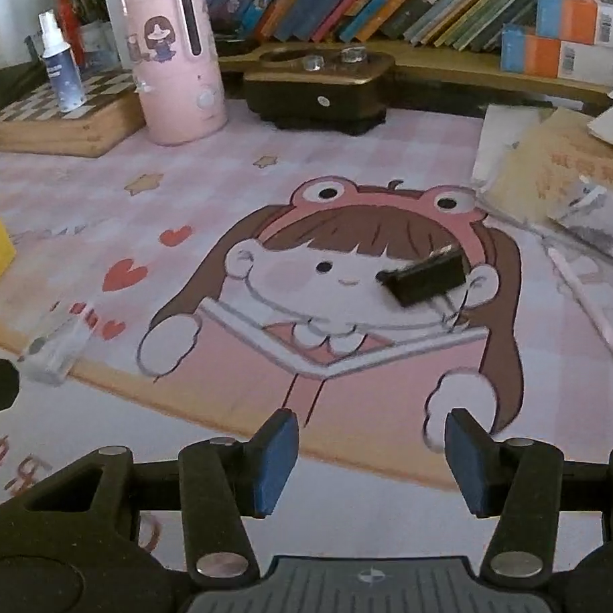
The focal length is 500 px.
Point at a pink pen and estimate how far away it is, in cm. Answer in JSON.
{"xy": [601, 321], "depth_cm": 25.2}
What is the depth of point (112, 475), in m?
0.074
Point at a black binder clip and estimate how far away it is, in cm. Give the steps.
Location: (425, 273)
Opposite edges: (389, 292), (468, 262)
Size in the image = sqrt((468 - 389)^2 + (292 - 262)^2) = 85 px
Real size: about 4.7 cm
Depth = focal length * real size / size in the image = 500 * 4.7 / 85 = 27.6 cm
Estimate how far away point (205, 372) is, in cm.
24.6
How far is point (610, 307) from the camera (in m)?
0.258
